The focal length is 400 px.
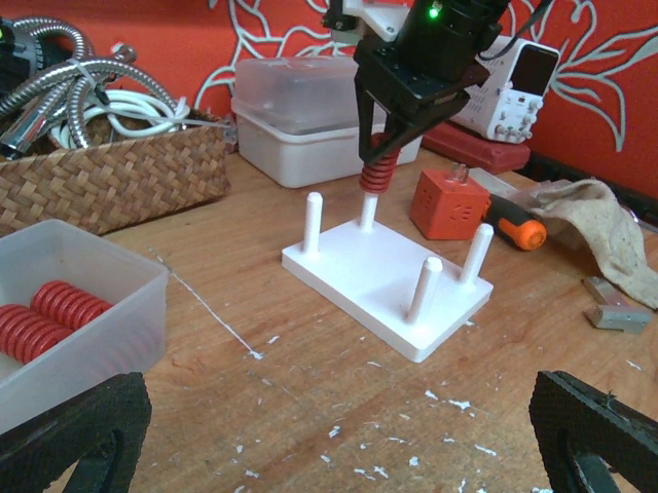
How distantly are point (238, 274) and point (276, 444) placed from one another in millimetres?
165

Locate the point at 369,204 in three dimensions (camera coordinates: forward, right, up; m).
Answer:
(0.400, 0.033, 0.046)

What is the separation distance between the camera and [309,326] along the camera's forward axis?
31.6 cm

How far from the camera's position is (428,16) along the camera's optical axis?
0.840ft

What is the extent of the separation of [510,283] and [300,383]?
24.0 centimetres

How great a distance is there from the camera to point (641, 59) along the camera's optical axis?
0.57 meters

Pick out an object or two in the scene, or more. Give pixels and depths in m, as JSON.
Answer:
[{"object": "cloth", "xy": [607, 231], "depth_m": 0.389}, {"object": "screwdriver", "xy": [509, 221], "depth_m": 0.446}, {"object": "white box", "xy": [308, 113], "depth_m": 0.468}, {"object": "wicker basket", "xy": [113, 175], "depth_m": 0.357}, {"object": "orange cube", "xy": [449, 202], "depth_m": 0.419}, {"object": "spring", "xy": [378, 169], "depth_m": 0.365}]

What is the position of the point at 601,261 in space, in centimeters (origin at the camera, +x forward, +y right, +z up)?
(39.4, 26.4, -1.0)

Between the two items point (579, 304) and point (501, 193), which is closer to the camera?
point (579, 304)

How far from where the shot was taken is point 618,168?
625mm

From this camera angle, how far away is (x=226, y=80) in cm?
58.1

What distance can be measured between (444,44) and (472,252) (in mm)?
160

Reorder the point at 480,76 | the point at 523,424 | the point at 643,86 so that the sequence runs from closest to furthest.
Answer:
the point at 523,424 < the point at 480,76 < the point at 643,86

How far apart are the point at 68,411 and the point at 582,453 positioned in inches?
3.91

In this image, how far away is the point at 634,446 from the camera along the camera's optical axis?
6.2 centimetres

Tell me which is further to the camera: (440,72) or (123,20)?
(123,20)

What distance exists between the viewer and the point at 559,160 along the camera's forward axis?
27.24 inches

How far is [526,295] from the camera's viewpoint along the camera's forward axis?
0.38m
